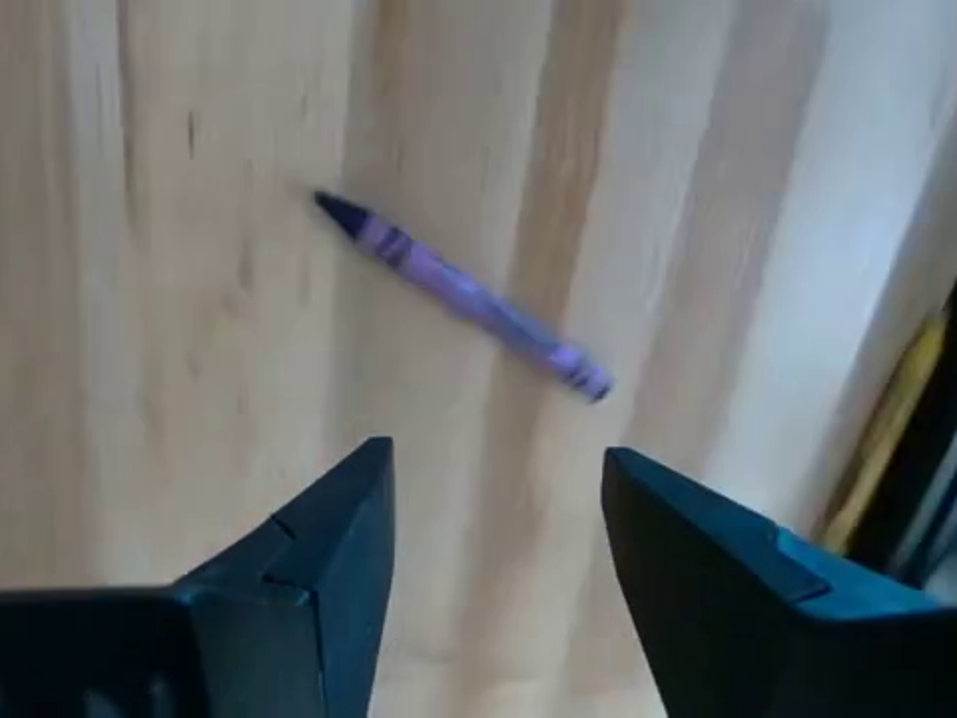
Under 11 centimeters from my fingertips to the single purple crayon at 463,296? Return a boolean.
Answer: true
